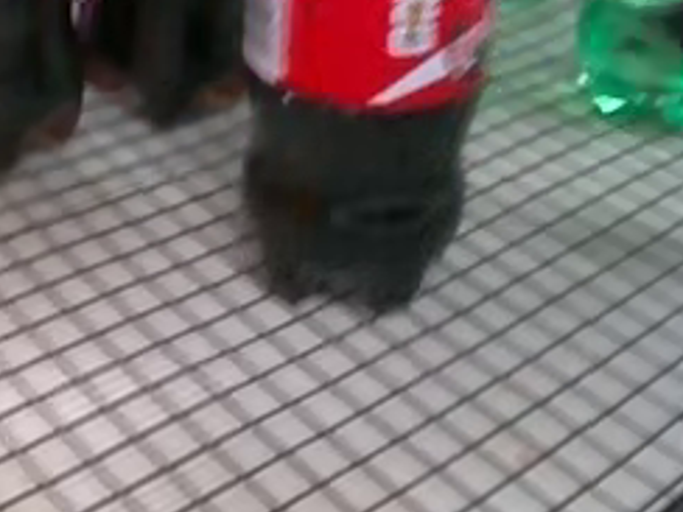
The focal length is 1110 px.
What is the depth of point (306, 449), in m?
0.26
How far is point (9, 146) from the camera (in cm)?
32.9
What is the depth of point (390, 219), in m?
0.28
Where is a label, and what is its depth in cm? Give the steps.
Position in the image: (354, 37)
Edge pixels: (246, 20), (486, 40)
Apparent span = √((486 − 246)² + (40 − 20)²) = 241 px
True span ≈ 5.6 cm
Depth = focal length × true span / apparent span = 1110 × 5.6 / 241 = 25.8 cm
